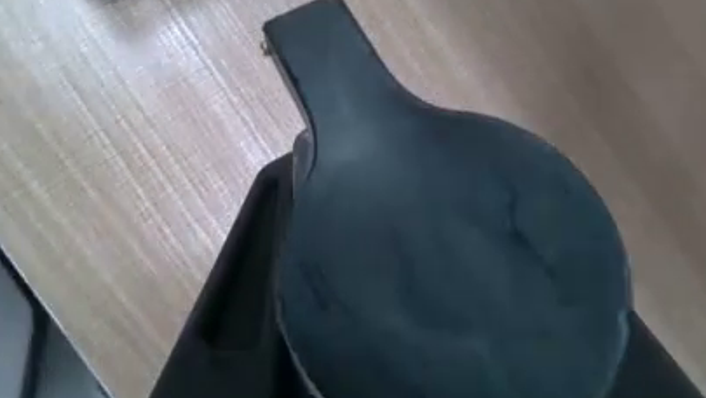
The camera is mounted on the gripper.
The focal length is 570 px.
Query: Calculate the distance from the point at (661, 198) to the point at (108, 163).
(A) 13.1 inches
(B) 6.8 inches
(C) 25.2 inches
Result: (A) 13.1 inches
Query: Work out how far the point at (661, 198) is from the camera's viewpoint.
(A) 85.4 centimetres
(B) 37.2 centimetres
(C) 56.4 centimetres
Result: (B) 37.2 centimetres
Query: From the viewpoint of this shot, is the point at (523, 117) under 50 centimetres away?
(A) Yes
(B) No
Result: (A) Yes
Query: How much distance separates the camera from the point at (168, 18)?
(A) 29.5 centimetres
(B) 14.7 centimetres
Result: (A) 29.5 centimetres
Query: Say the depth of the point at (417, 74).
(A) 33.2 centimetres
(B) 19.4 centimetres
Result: (A) 33.2 centimetres
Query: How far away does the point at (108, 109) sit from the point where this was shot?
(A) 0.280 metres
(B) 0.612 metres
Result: (A) 0.280 metres
